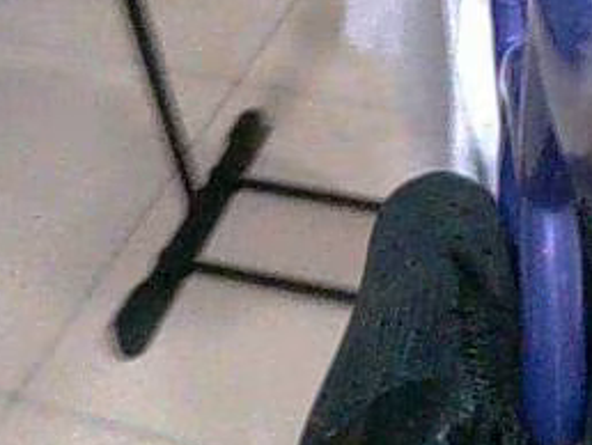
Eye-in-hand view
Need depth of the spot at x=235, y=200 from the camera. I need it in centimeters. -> 118.8 cm
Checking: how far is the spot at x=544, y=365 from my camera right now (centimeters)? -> 6.8 cm
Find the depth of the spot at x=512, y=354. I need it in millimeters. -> 69 mm
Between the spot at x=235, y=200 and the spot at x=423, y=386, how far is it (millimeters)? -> 1126 mm
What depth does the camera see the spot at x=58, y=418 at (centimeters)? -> 101.9 cm
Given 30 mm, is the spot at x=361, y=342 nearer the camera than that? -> no
